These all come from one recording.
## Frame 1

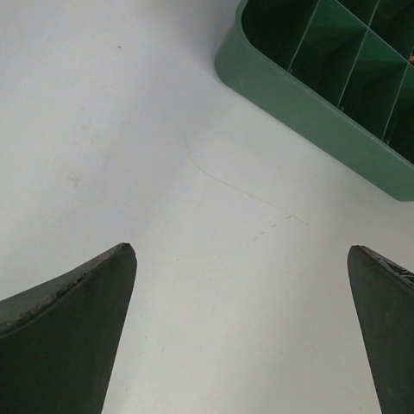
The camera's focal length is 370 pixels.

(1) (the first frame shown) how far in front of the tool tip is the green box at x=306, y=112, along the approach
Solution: 21.2cm more.
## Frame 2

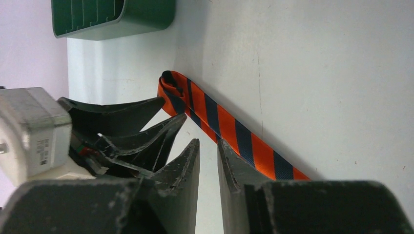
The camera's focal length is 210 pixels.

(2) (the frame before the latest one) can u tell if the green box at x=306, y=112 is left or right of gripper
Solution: For the green box at x=306, y=112, it's right.
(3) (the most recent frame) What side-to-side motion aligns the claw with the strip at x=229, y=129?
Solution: It comes to 2.6cm right.
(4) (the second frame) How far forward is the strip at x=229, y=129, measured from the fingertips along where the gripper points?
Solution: Around 6.7cm to go.
